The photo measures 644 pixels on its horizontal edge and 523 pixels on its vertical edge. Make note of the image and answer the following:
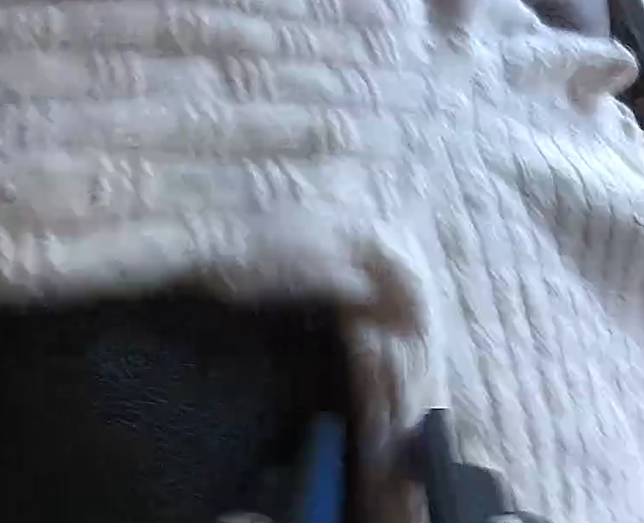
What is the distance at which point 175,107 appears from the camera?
0.12 metres

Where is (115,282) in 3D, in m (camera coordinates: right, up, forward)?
(-0.044, -0.004, 0.106)

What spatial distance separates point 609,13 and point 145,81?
0.89 metres

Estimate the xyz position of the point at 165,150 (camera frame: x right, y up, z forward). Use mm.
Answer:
(-38, 26, 120)

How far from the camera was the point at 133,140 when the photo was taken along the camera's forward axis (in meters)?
0.12

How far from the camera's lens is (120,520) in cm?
9.6

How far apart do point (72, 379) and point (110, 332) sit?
0.52 inches

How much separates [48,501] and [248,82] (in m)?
0.12

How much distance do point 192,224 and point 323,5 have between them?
0.10 metres

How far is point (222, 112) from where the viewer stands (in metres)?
0.13

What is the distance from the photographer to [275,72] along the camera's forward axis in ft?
0.48

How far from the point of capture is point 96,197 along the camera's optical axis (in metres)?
0.11

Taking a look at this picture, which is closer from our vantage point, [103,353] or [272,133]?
[103,353]

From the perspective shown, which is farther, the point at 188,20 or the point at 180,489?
the point at 188,20

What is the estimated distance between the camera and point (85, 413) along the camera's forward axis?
100 millimetres

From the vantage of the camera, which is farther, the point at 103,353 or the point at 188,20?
the point at 188,20

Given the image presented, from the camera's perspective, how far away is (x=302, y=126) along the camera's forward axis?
0.14 m

